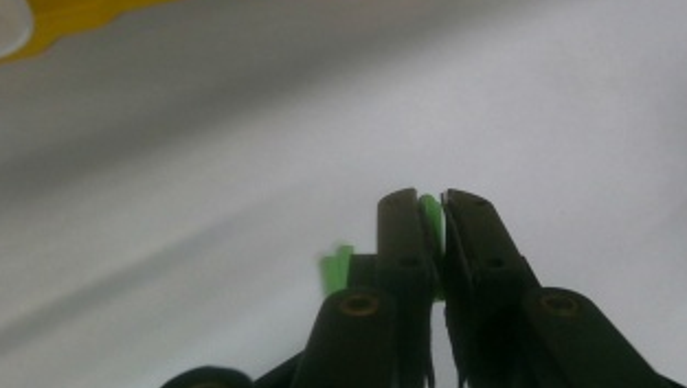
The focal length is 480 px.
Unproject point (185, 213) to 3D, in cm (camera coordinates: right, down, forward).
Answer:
(-6.4, 0.8, 20.1)

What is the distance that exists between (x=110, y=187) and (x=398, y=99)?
0.444 feet

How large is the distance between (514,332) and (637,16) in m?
0.323

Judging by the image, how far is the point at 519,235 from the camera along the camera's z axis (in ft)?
0.790

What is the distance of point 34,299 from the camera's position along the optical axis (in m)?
0.180

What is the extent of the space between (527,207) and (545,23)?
0.121 meters

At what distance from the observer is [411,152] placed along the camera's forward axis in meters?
0.236

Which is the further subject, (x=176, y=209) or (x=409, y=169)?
(x=409, y=169)

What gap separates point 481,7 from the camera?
0.272 metres

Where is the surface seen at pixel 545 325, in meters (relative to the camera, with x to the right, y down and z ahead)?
(0.029, 0.019, 0.065)

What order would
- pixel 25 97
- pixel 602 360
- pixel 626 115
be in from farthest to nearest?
1. pixel 626 115
2. pixel 25 97
3. pixel 602 360

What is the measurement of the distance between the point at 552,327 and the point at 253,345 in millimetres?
152

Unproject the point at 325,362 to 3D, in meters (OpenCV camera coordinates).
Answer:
(-0.002, 0.022, 0.062)

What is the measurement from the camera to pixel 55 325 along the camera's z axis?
180mm

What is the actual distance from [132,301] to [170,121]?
7.5 cm

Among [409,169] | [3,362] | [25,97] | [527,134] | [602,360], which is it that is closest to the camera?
[602,360]

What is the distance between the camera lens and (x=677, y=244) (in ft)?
0.880

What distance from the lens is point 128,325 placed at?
0.186m

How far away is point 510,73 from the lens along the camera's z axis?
26.6 cm

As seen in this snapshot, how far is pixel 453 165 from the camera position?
0.789 feet

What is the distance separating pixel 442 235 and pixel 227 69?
16.0 centimetres

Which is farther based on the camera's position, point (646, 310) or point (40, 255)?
point (646, 310)
